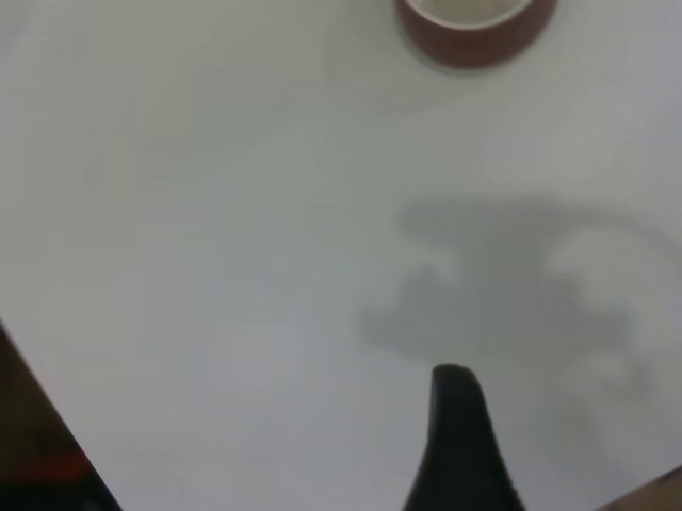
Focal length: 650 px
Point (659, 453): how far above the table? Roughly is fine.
Around 0.00 meters
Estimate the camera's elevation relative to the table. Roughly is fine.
Around 0.42 meters
